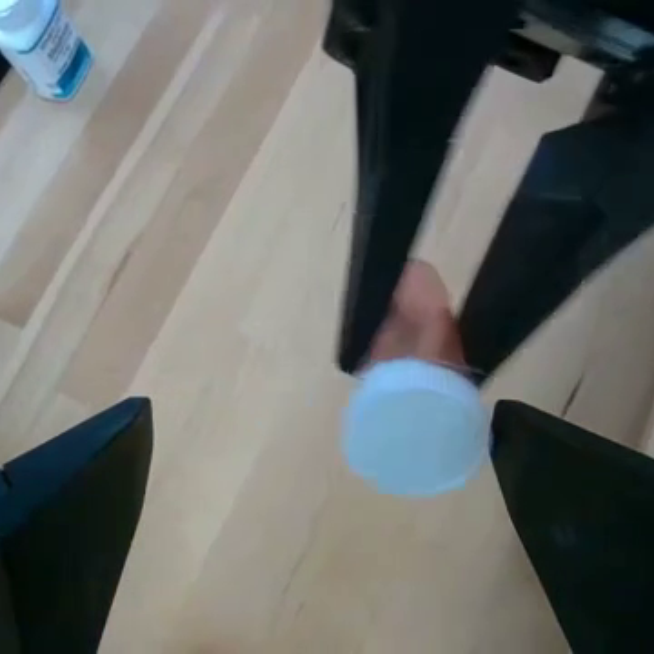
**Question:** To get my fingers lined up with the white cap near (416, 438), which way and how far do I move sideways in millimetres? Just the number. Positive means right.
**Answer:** 18

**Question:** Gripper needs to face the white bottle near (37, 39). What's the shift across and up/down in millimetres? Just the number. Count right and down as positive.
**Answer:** -174, -110

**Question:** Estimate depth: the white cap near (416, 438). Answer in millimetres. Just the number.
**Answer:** 109

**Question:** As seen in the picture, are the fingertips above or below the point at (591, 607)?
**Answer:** above

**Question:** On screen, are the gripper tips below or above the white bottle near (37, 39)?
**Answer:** below

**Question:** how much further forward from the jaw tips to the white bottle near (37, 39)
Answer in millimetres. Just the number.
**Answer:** 362

